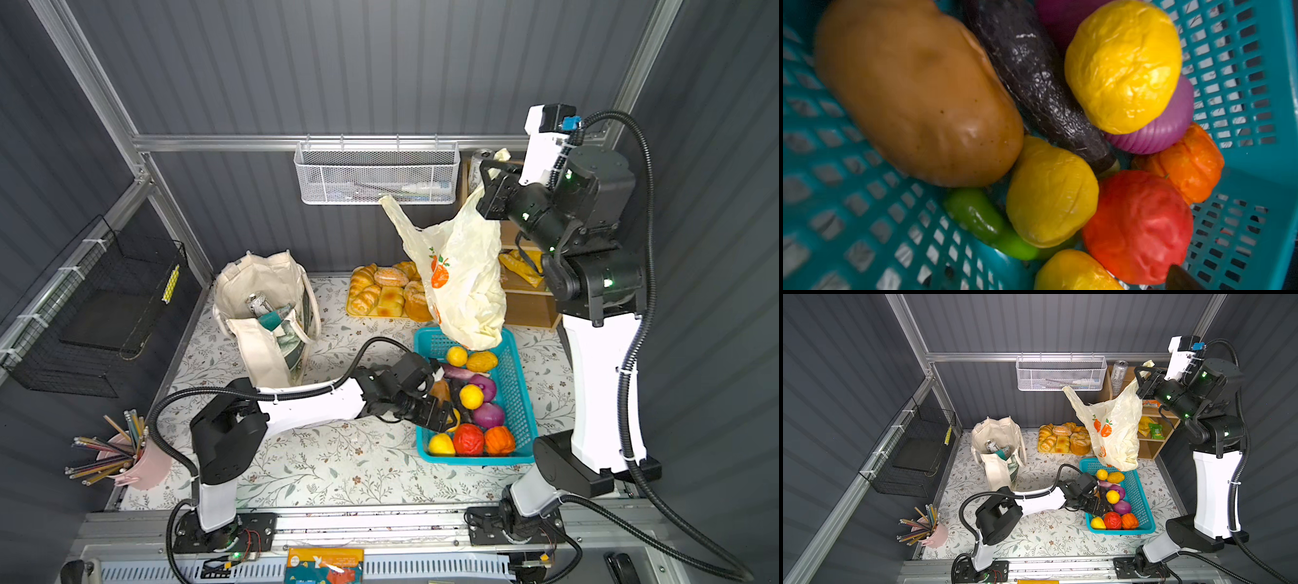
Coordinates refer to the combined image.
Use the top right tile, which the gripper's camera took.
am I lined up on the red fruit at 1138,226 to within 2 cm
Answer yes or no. No.
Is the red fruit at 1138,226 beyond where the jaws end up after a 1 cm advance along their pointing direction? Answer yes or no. Yes.
